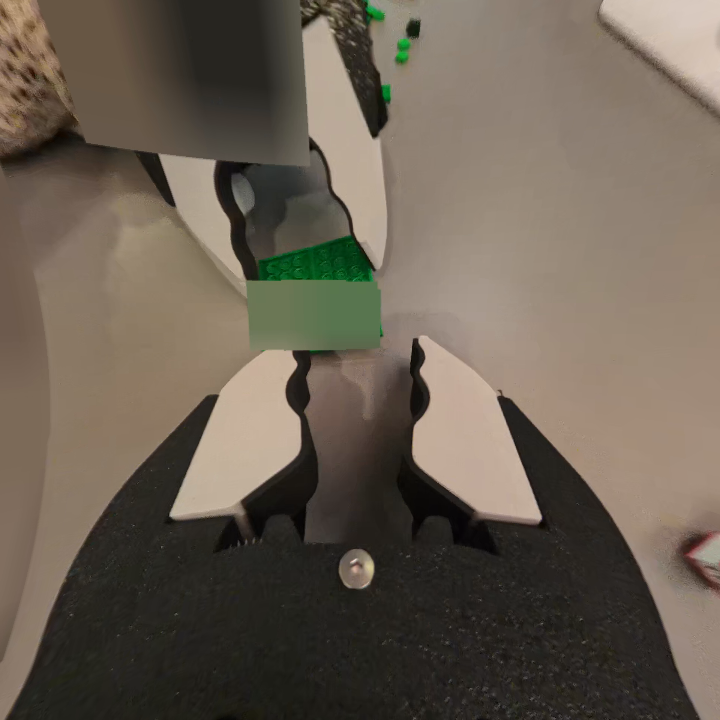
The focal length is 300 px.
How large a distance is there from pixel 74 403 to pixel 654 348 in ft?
0.988

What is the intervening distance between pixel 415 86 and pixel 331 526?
30.4 centimetres

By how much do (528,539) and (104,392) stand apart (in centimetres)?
20.1

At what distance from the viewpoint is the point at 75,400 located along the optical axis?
6.39 inches

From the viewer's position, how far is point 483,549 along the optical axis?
61mm

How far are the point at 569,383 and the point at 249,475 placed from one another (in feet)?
0.494

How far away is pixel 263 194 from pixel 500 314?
0.171m

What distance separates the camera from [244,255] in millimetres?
157

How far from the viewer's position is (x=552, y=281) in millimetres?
167

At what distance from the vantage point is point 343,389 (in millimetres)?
155

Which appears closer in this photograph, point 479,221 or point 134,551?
point 134,551

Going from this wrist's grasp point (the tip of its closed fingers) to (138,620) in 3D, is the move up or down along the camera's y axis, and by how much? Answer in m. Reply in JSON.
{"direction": "down", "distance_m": 0.047}

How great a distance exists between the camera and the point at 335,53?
111mm

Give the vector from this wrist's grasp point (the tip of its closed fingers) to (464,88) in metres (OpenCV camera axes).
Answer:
(0.079, -0.195, 0.084)

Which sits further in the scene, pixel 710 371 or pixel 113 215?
pixel 113 215

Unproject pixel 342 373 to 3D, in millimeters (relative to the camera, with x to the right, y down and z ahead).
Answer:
(-9, 7, 157)

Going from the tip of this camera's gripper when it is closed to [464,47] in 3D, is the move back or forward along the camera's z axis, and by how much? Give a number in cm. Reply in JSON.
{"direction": "forward", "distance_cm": 10.0}

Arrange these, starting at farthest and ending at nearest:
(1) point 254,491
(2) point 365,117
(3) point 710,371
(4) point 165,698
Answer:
(3) point 710,371 > (2) point 365,117 > (1) point 254,491 > (4) point 165,698

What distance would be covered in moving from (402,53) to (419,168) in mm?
121

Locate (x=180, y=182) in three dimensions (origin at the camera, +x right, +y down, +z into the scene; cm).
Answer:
(-8.0, -7.9, 13.4)

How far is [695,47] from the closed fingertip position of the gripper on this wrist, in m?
0.336

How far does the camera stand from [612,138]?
0.200m

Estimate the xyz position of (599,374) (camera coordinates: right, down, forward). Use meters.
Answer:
(0.117, 0.007, 0.148)

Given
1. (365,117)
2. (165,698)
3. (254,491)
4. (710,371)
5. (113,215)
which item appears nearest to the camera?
(165,698)

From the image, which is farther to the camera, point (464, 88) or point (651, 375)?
point (464, 88)

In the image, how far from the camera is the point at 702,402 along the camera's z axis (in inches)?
5.50

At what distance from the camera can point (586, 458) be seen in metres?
0.135
